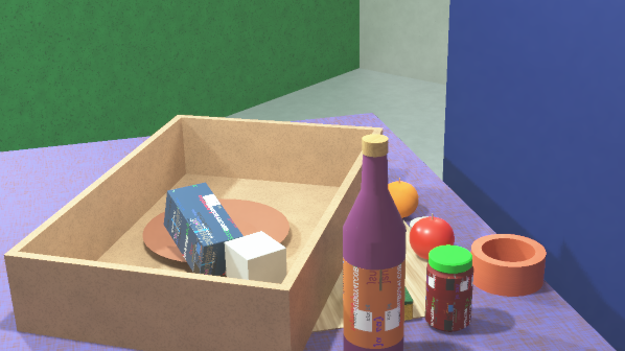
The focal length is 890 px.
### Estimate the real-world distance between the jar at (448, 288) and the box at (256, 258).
0.9 ft

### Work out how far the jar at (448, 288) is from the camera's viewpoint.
3.8 ft

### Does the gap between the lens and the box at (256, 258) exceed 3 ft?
Yep

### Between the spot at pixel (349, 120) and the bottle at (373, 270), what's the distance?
3.2 ft

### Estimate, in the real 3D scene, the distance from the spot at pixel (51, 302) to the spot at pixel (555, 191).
3.1 ft

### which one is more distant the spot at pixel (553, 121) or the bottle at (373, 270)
The spot at pixel (553, 121)

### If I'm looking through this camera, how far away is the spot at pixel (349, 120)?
6.6 ft

